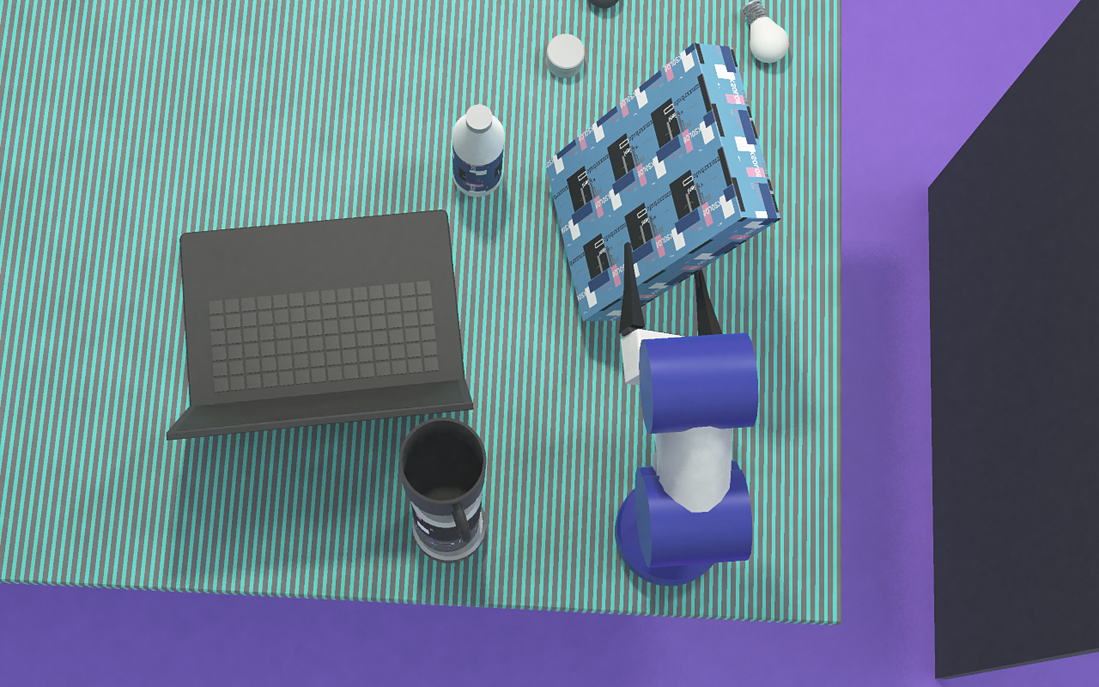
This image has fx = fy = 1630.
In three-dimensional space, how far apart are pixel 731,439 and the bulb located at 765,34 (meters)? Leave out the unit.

0.62

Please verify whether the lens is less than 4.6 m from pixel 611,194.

Yes

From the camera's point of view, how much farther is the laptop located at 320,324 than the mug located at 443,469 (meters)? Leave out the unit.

0.28

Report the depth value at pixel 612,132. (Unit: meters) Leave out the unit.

1.86

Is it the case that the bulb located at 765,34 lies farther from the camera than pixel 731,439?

Yes

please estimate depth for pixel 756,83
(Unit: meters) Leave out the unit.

2.06

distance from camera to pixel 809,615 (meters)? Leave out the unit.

1.90

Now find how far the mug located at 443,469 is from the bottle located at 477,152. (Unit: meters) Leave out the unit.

0.41

